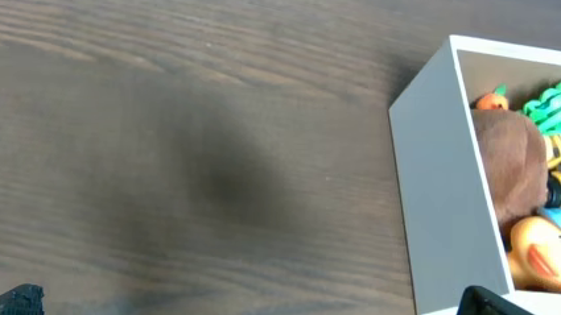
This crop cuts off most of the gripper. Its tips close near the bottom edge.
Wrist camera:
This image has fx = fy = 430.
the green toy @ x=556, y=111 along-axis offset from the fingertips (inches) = 9.6
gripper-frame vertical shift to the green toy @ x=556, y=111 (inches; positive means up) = -1.6
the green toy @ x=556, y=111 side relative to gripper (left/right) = right
